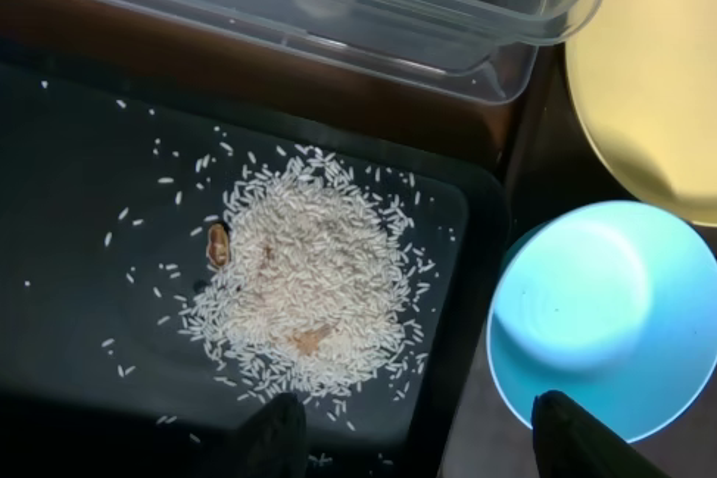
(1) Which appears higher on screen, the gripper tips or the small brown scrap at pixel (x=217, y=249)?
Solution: the small brown scrap at pixel (x=217, y=249)
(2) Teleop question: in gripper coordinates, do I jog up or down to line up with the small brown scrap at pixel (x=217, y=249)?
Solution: down
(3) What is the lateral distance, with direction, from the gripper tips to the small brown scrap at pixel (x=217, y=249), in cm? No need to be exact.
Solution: 10 centimeters to the left
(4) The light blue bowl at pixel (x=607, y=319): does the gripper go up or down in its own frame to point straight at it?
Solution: down
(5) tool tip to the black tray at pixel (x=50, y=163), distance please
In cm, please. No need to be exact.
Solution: 23 centimeters
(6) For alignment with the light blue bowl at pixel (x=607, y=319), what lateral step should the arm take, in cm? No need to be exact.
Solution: 11 centimeters to the right
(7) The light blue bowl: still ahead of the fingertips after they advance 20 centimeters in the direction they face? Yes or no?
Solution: no
